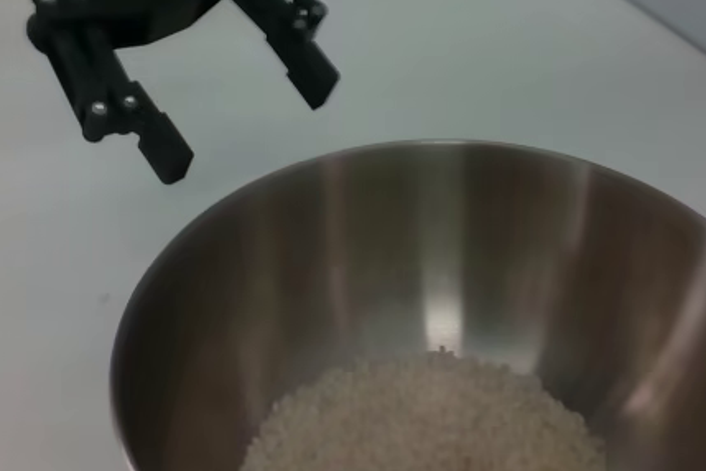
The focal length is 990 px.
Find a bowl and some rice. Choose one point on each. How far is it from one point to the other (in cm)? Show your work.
Bowl: pixel (672, 282), depth ~ 36.9 cm
Rice: pixel (433, 440), depth ~ 38.9 cm
Offset in the image plane ~ 10.8 cm
Depth offset = 38.9 - 36.9 = 2.0 cm
Total distance = sqrt(offset in the image plane**2 + depth offset**2) = sqrt(10.8**2 + 2.0**2) = 11.0 cm
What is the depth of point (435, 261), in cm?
41.9
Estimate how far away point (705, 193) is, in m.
0.53
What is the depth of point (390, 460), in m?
0.38
